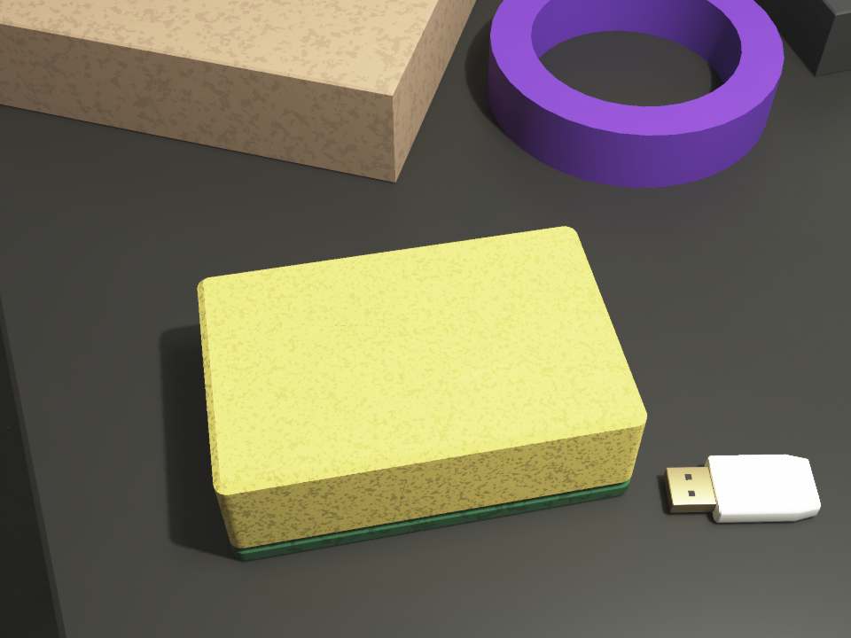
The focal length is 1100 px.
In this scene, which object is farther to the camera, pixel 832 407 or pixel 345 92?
pixel 345 92

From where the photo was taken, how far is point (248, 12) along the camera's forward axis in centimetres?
38.5

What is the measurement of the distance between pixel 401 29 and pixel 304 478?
0.177 m

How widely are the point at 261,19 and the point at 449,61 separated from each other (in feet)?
0.271

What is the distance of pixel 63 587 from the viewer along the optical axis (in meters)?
0.291

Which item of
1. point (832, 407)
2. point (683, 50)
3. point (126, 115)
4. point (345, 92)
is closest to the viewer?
point (832, 407)

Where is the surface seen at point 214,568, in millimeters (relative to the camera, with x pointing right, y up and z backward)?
(-56, -67, -294)

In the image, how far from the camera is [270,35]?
0.376 meters

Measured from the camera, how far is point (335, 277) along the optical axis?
0.310 m

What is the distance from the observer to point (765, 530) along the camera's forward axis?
0.985 feet

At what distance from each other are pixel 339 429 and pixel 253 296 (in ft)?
0.168

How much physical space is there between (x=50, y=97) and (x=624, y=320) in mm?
224

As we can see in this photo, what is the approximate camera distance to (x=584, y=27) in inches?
17.29

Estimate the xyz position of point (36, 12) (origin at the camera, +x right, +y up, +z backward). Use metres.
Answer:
(-0.136, 0.107, -0.385)

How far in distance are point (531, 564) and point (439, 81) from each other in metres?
0.202

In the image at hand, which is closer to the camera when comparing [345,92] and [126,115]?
[345,92]

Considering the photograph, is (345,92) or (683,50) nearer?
(345,92)

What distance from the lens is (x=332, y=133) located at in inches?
14.85

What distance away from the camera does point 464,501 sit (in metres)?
0.292

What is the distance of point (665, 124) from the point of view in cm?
37.0

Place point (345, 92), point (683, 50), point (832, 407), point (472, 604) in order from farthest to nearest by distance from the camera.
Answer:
point (683, 50) → point (345, 92) → point (832, 407) → point (472, 604)

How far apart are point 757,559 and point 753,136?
16.5 centimetres

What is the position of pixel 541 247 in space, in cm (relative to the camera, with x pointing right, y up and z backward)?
(3.3, 2.1, -31.6)
